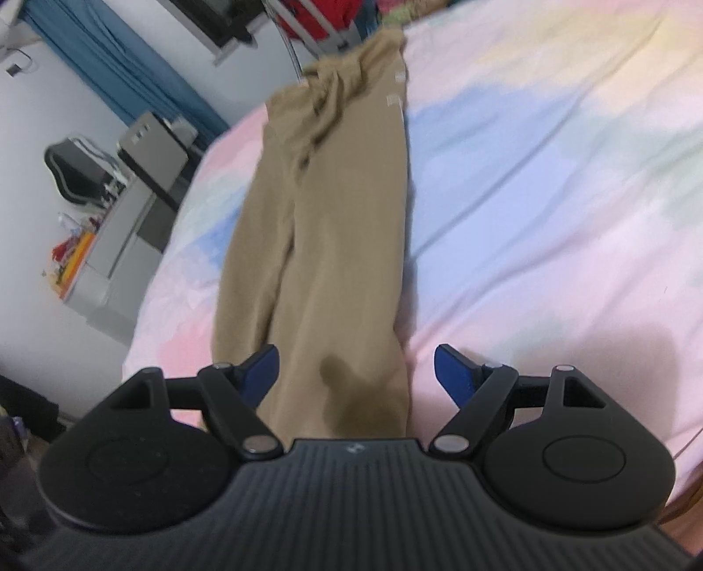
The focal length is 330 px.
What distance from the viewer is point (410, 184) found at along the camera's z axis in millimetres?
271

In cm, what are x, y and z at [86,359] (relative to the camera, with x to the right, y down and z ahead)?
(-131.7, 42.5, 112.7)

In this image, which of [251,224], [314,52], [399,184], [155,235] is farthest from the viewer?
[155,235]

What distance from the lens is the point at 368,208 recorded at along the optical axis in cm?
27.1

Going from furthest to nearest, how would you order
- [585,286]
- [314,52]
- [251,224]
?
[314,52], [251,224], [585,286]

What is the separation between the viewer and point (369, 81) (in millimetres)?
406

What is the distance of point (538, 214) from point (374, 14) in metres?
1.403

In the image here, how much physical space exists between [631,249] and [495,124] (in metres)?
0.164

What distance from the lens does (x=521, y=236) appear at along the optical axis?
0.189 metres

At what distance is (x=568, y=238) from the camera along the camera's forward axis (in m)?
0.169

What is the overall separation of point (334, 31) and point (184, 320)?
4.095ft

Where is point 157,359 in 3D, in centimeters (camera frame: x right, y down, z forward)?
(-27.8, 12.1, 37.8)

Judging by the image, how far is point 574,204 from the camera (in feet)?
0.573

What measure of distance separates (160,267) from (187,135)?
1.432 meters

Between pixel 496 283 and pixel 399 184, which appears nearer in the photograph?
pixel 496 283

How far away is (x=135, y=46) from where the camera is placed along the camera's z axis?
121.4cm

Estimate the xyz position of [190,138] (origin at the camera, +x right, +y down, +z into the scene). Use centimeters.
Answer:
(-97.1, -77.3, 159.4)

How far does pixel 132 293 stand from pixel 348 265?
1.249m

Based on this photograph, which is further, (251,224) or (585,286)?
(251,224)

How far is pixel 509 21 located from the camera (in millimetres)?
336

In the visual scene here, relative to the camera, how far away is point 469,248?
209 millimetres

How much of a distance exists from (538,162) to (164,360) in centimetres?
46.5
